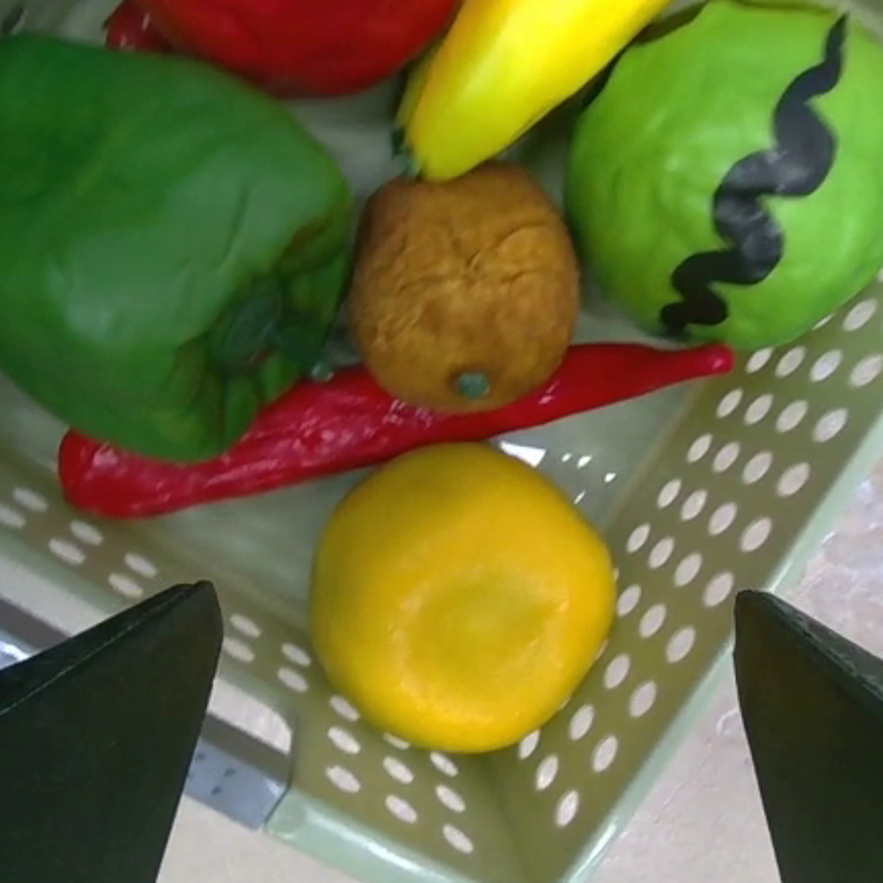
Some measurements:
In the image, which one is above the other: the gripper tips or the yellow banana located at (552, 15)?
The yellow banana located at (552, 15).
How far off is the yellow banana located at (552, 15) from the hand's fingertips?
Approximately 4.6 inches.
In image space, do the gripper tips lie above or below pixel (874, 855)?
Above.
